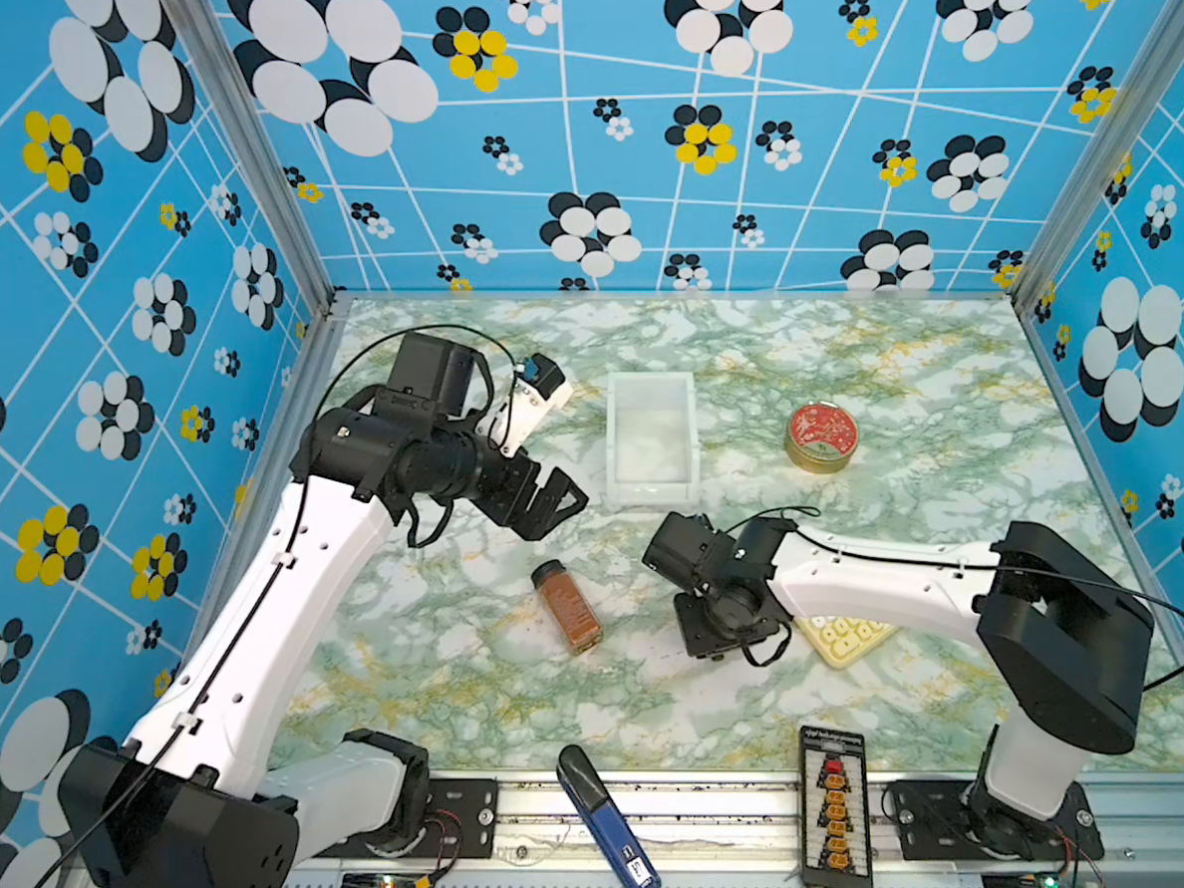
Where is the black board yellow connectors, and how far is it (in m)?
(833, 799), 0.743 m
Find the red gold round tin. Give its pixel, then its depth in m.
(820, 438), 1.004 m
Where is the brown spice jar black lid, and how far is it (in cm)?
(581, 633), 84.1 cm
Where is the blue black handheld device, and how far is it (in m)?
(574, 769), 0.733 m
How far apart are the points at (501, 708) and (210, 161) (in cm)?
77.5
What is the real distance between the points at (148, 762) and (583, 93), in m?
0.860
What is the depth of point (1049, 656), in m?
0.446
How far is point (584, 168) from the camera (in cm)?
108.7
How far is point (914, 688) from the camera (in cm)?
83.4
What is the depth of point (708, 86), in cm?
98.4
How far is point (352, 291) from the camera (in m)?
1.268
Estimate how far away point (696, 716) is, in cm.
82.3
